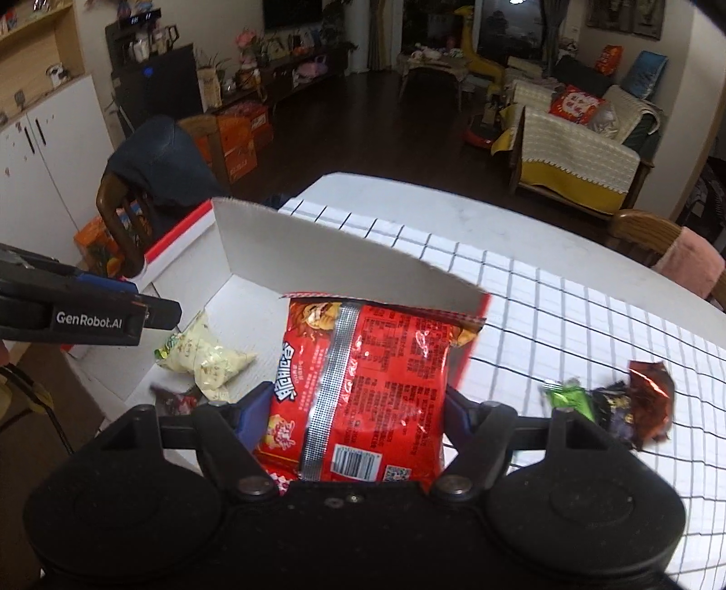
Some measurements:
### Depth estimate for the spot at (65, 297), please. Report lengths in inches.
3.5 in

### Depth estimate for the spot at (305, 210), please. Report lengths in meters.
0.462 m

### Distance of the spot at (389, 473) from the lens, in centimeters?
11.8 cm

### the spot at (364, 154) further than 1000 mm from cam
yes

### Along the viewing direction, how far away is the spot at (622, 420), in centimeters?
23.7 cm

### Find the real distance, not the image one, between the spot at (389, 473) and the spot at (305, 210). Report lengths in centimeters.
40.8 cm

